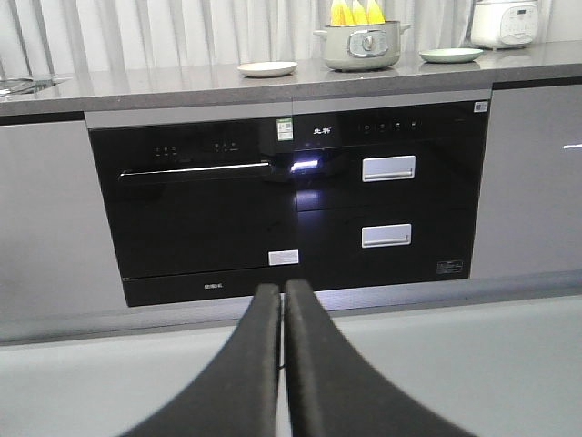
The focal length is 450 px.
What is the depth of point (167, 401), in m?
1.288
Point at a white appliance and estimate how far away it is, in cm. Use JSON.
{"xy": [504, 23], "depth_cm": 164.6}
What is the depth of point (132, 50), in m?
1.821
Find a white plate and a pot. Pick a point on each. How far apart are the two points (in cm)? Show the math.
White plate: at (259, 68), depth ≈ 150.6 cm
Pot: at (365, 45), depth ≈ 133.1 cm
Difference in the image plane ≈ 31.8 cm
Depth difference = 150.6 − 133.1 = 17.5 cm
Total distance = √(difference in the image plane² + depth difference²) = √(31.8² + 17.5²) = 36.3 cm
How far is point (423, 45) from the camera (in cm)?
187.6
